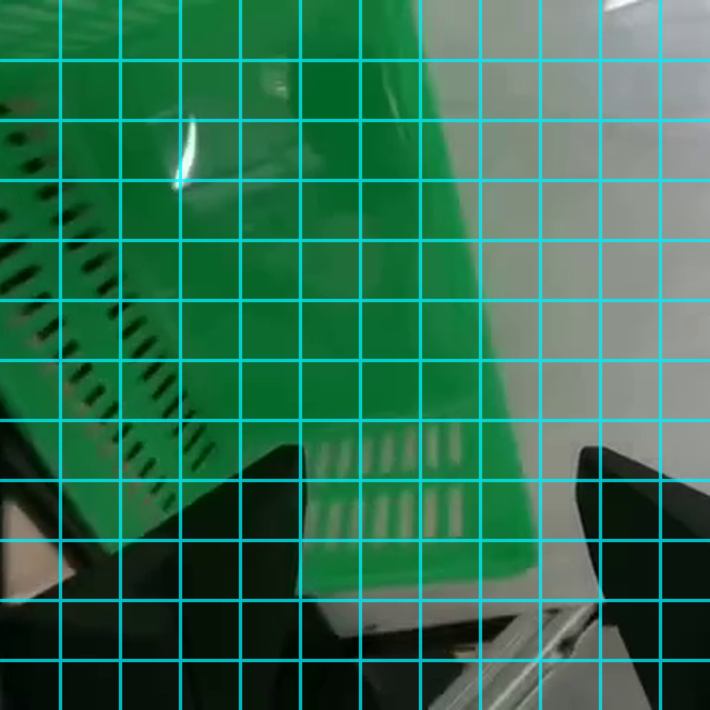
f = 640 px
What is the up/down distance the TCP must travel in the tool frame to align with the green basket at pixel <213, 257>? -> Estimate: 0.016 m up.
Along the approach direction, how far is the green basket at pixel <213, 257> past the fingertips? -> Looks like 0.109 m.
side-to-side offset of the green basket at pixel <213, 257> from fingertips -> About 0.066 m left.
